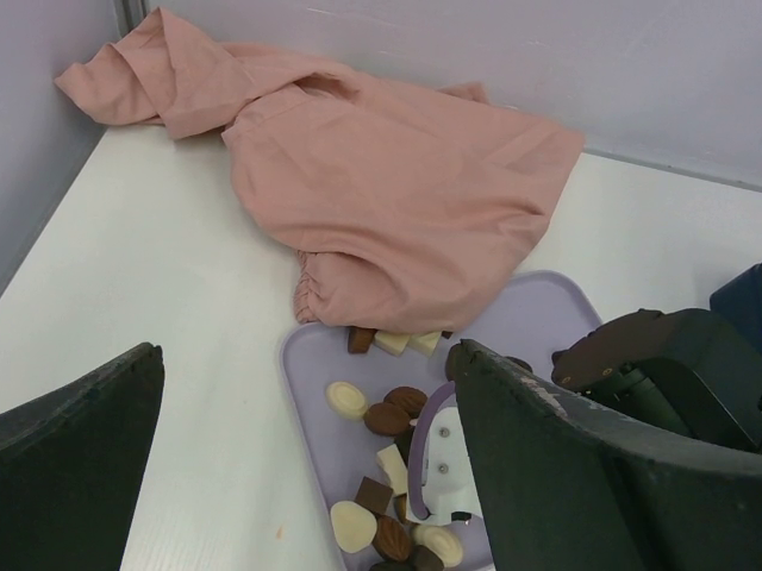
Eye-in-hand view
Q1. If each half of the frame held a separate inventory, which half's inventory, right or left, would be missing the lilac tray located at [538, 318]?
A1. left

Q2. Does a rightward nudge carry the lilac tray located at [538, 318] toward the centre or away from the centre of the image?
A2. away from the centre

